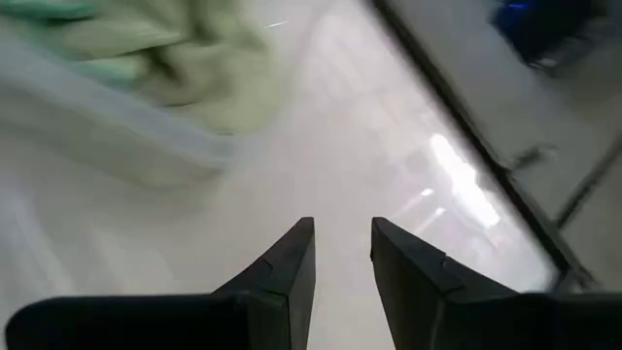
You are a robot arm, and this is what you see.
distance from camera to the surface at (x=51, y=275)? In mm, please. 204 mm
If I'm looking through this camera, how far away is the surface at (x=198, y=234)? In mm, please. 247 mm
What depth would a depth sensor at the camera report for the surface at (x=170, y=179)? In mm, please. 254 mm
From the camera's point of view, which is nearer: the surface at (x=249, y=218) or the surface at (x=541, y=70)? The surface at (x=249, y=218)
